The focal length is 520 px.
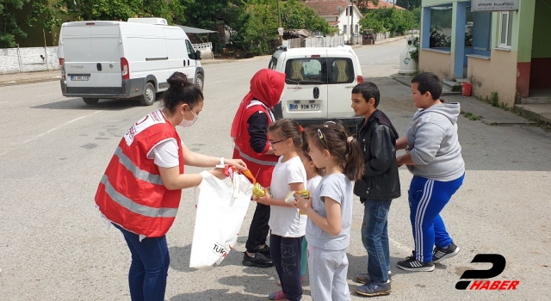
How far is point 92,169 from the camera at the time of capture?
8.20 m

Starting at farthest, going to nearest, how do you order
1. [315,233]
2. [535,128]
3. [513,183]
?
[535,128] > [513,183] > [315,233]

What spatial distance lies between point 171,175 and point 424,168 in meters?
2.22

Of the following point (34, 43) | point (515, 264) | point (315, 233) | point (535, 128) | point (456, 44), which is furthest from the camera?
point (34, 43)

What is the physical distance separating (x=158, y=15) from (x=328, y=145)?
34126mm

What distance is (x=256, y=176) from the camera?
4.42 meters

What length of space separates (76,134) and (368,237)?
861cm

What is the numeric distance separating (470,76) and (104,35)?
36.2 ft

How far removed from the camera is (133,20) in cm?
1877

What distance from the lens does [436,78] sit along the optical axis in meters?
4.32

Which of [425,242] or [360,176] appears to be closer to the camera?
[360,176]

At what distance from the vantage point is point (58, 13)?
30.7 m

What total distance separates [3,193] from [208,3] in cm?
4351

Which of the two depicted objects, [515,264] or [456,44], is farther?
[456,44]

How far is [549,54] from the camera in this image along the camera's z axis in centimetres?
1574

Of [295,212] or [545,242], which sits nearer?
[295,212]

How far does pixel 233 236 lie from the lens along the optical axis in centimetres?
348

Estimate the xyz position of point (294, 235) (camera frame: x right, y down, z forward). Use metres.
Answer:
(0.13, 0.62, 3.82)

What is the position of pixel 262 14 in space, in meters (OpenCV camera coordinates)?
(-1.24, -12.73, 48.94)

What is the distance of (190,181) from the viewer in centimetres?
324

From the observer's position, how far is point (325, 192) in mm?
3197

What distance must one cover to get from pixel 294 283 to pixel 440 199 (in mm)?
1449

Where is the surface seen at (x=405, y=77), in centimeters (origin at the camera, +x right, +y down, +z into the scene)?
(585, -328, 2369)
